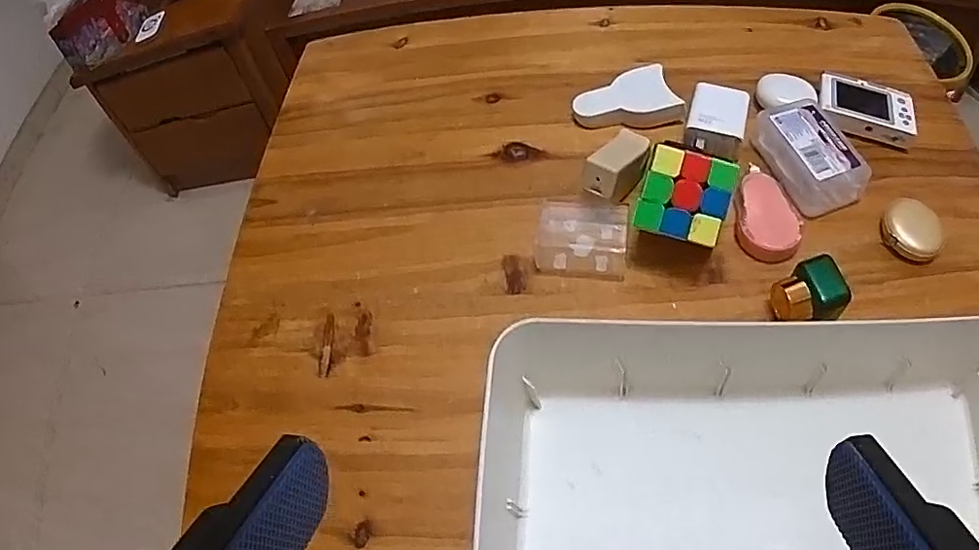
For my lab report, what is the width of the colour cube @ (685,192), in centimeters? I'd say 5.5 cm.
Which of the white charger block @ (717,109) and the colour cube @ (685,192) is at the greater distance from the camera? The white charger block is the more distant one.
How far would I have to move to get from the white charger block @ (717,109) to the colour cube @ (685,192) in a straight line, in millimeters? Approximately 120 mm.
